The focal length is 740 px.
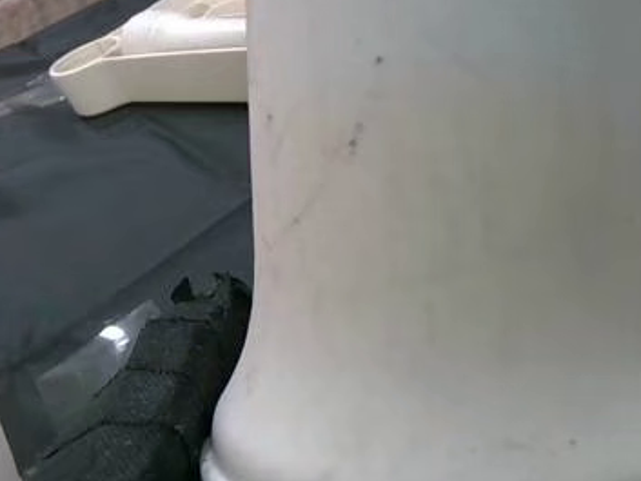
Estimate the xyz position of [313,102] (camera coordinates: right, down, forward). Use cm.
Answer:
(-0.1, -1.1, 6.1)

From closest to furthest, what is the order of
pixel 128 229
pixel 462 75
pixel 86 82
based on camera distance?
1. pixel 462 75
2. pixel 128 229
3. pixel 86 82

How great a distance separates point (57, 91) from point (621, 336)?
22.51 inches

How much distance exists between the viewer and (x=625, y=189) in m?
0.060

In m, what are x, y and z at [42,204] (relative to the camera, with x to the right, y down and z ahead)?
(-0.156, -0.021, 0.429)

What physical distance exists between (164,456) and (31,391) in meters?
0.259

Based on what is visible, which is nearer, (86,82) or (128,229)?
(128,229)

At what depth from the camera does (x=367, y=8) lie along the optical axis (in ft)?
0.189

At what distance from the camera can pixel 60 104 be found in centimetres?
55.3

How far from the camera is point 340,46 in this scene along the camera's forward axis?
2.33 inches

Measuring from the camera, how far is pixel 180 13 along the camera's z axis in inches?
20.48

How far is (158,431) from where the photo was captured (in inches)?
2.60

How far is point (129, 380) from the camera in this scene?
0.074m

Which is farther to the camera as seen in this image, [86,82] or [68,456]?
[86,82]

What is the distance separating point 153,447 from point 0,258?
36.3 cm

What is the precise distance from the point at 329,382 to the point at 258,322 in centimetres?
1.1

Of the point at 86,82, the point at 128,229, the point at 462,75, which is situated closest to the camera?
the point at 462,75

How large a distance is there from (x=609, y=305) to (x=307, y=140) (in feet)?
0.095

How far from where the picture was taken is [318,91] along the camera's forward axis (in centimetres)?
6.1

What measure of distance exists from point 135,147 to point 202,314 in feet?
1.242

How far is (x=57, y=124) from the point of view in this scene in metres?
0.524

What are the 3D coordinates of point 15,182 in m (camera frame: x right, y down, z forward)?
(-0.187, -0.036, 0.468)

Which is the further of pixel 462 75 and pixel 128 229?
pixel 128 229
